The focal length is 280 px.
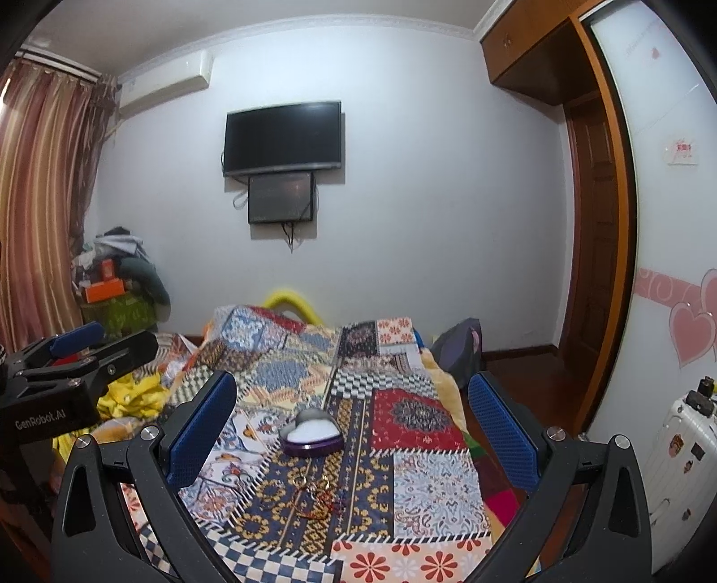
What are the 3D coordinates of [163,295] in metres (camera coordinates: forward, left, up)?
(1.621, 1.297, 0.008)

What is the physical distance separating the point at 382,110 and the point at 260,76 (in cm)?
85.5

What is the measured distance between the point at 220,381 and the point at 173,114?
7.271ft

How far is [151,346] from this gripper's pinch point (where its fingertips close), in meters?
0.111

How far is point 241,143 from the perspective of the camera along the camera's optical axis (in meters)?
1.387

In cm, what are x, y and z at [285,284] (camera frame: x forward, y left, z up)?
(167.1, 39.3, 7.9)

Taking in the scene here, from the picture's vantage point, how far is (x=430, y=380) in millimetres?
668

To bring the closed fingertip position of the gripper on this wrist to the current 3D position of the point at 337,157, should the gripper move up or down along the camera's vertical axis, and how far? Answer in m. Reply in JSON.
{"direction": "up", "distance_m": 0.828}

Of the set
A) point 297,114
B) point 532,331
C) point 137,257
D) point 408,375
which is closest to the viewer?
point 408,375

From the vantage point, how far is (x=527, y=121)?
1394 millimetres

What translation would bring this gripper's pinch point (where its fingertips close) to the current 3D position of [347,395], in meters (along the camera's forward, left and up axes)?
(0.409, 0.006, -0.164)

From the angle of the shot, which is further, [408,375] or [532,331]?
[532,331]

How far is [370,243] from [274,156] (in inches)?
30.48

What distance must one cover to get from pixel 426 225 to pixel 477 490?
59.49 inches

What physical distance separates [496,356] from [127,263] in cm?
264.1

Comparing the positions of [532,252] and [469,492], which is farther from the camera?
[532,252]

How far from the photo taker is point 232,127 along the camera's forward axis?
1356 millimetres

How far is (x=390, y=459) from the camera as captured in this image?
34.9 cm

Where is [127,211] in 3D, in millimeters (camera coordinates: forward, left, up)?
(1514, 1674, 640)

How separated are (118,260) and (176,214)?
0.511 meters

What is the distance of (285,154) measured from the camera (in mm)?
1415

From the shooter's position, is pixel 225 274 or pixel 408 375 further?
pixel 225 274

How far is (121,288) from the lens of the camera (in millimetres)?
1273

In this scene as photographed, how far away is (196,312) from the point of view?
67.22 inches

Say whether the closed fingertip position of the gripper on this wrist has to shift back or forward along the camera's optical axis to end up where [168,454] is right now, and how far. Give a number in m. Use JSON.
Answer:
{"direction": "back", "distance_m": 0.069}

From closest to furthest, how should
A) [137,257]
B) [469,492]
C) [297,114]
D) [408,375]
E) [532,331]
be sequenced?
[469,492], [408,375], [297,114], [137,257], [532,331]

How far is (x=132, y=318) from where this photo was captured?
1396mm
